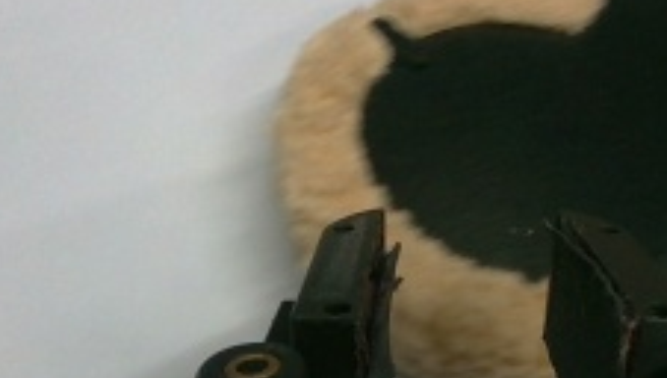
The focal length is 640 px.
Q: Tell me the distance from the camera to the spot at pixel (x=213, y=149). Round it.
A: about 0.19 meters
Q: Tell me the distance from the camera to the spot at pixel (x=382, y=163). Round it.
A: about 0.15 meters
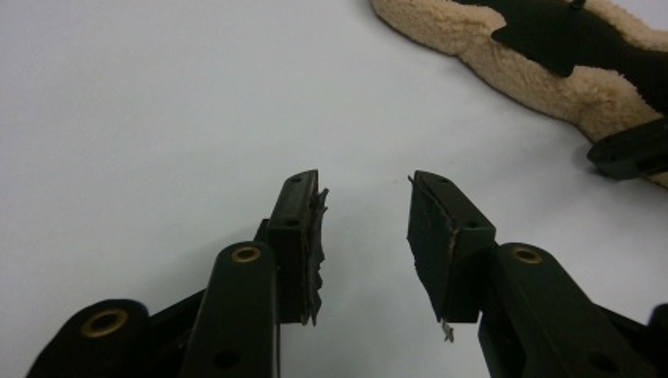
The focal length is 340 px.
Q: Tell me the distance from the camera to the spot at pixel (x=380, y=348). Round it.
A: about 0.14 meters
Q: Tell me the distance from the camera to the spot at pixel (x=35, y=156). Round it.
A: about 0.17 meters
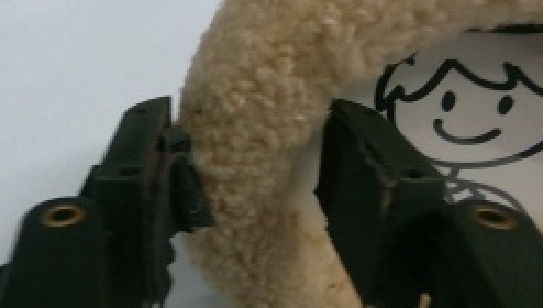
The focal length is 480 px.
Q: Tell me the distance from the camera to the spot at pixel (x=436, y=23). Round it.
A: about 0.08 meters
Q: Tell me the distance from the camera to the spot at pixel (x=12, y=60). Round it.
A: about 0.19 meters
